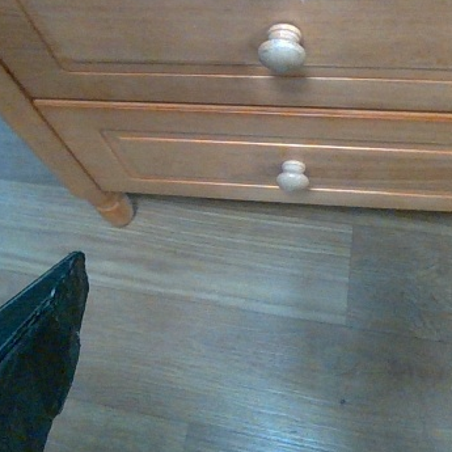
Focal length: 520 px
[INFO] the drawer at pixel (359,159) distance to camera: 389 mm.
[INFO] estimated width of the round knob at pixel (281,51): 22 mm.
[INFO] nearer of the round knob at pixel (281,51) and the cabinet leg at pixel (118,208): The round knob.
